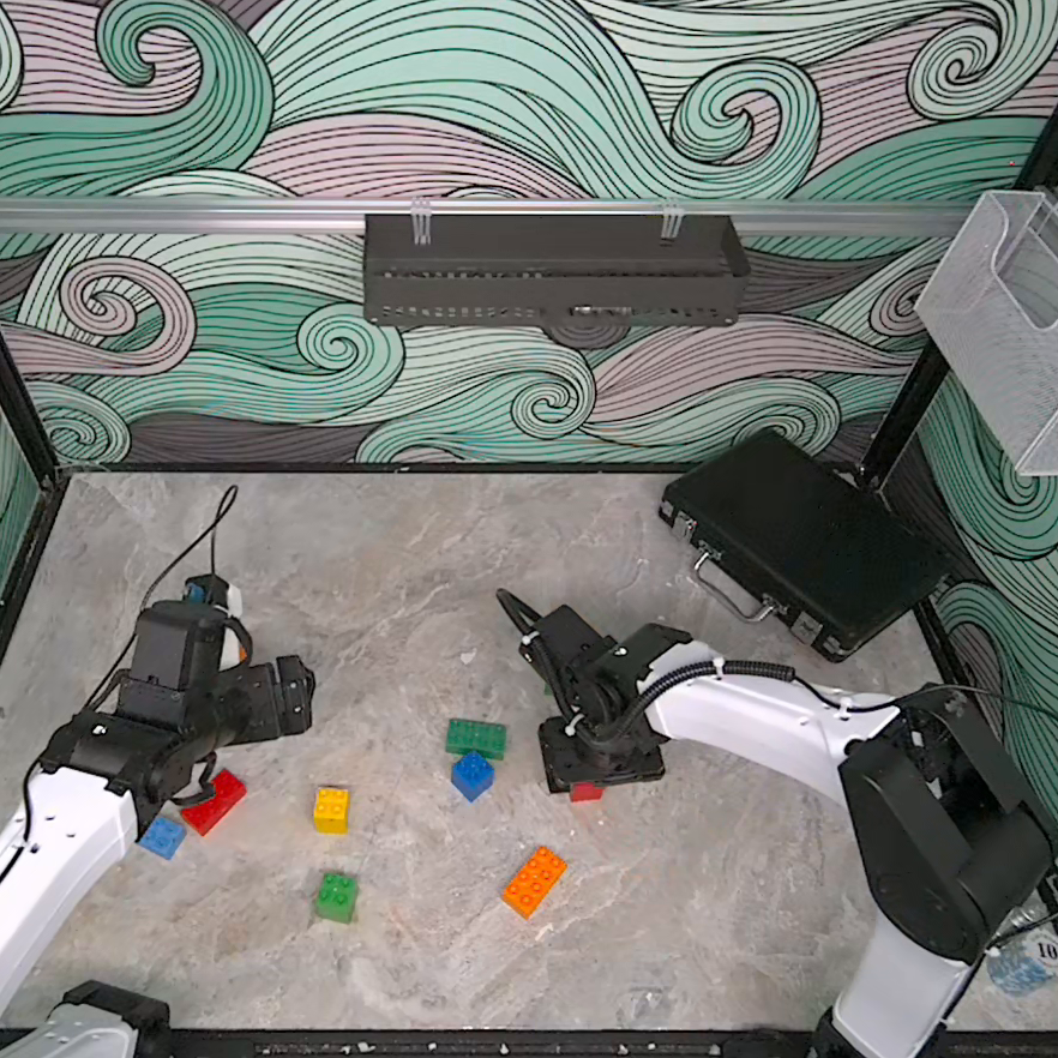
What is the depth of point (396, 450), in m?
1.258
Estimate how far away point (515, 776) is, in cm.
93.4
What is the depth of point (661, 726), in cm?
64.8
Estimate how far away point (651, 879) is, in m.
0.869
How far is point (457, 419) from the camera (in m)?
1.219
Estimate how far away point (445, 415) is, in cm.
121.8
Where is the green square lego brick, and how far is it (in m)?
(335, 896), 0.821 m
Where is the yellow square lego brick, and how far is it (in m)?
(332, 807), 0.880 m
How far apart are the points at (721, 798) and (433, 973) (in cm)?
35.1
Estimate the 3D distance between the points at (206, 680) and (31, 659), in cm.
49.7
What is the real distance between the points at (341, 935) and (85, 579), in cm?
56.2
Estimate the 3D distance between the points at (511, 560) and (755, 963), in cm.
52.5
